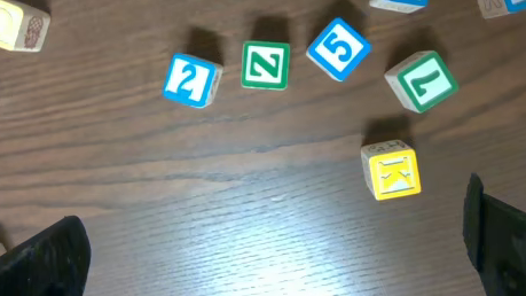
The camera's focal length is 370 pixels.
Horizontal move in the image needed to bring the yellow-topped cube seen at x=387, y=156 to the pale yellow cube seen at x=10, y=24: left.
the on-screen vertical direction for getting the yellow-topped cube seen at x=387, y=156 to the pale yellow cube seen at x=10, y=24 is up
